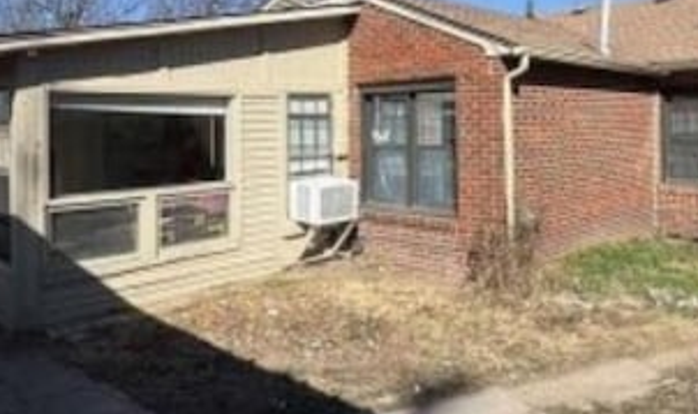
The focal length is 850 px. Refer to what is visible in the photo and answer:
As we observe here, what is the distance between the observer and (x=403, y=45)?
10261 mm

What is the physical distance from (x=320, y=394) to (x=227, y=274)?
382 cm

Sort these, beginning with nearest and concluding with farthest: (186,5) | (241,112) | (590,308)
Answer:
1. (590,308)
2. (241,112)
3. (186,5)

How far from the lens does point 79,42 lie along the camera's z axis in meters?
8.46

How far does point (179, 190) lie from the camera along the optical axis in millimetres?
9462

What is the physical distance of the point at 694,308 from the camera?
8229mm

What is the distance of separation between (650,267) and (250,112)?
16.7ft

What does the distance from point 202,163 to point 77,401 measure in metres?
3.81

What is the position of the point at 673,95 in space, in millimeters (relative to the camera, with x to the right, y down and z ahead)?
(4863, -1646, 12223)

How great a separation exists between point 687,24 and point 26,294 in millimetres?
10529

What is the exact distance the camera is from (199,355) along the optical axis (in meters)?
7.56

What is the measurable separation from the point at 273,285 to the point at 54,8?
29.3 meters

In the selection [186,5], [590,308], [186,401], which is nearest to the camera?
[186,401]

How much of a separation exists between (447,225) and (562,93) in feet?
7.35

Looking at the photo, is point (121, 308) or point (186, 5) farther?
point (186, 5)

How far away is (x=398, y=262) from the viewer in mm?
10459

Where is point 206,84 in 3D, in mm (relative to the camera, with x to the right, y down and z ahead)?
(-1571, -1379, 9592)

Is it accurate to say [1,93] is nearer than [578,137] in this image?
Yes

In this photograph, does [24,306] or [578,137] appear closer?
[24,306]

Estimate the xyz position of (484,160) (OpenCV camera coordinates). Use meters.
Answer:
(1.53, -0.52, 9.48)

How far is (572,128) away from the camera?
34.4ft

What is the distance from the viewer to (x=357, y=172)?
11013mm

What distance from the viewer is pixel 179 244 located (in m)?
9.56
